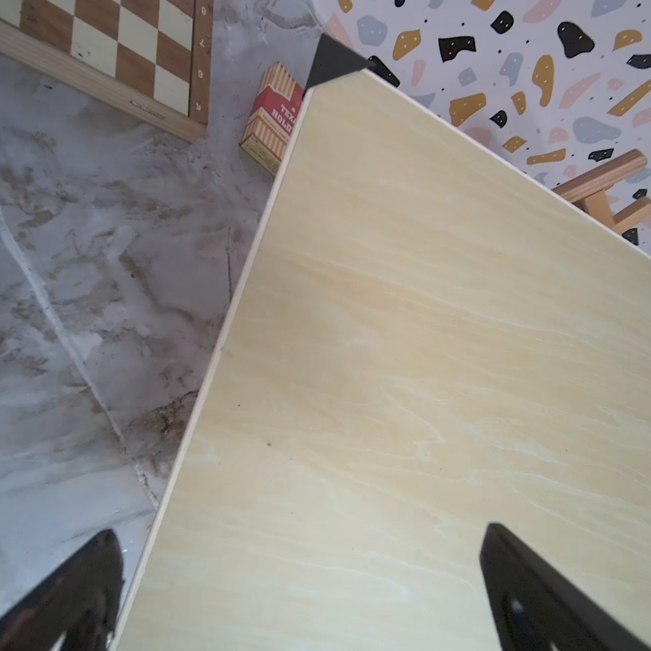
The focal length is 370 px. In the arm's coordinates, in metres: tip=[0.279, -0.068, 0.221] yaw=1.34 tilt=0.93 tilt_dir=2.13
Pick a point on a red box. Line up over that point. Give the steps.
Red box: pixel (273, 121)
Where the gripper would land: (194, 497)
Error right in the image ≈ 0.127 m
Error up in the image ≈ 0.275 m
Image right, in the arm's axes = (cos(yaw), sin(yaw)) = (cos(1.34), sin(1.34)) = (0.229, 0.973)
Image up, in the arm's axes = (-sin(yaw), cos(yaw)) = (-0.973, 0.229)
Move = error right × image right + error up × image up = 0.127 × (0.229, 0.973) + 0.275 × (-0.973, 0.229) = (-0.238, 0.187) m
New position = tip + move = (0.279, -0.068) + (-0.238, 0.187) = (0.041, 0.119) m
Distance to move = √((-0.238)² + 0.187²) = 0.303 m
Lined up already (within 0.02 m)? 0.303 ≥ 0.02, so no
